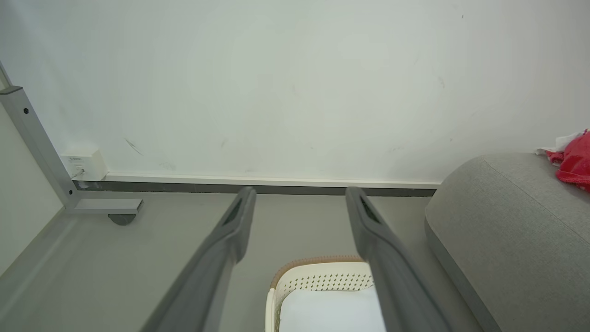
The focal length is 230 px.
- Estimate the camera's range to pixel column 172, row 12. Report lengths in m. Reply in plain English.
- From the lens, pixel column 172, row 12 is about 0.496 m away.
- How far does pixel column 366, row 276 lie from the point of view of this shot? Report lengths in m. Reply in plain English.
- Seen from the camera, pixel column 366, row 276 lies at a depth of 0.497 m.
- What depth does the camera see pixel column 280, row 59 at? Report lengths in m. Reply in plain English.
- Pixel column 280, row 59 sits 0.578 m from the camera.
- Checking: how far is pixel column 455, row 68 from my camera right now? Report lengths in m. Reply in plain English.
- The distance from the camera to pixel column 455, row 68 is 0.632 m.
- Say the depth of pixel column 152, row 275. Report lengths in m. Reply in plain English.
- Along the camera's viewing axis, pixel column 152, row 275 is 0.544 m out.
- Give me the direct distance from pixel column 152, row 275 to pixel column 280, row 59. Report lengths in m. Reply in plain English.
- The estimated distance from pixel column 280, row 59 to pixel column 152, row 275 is 0.633 m.
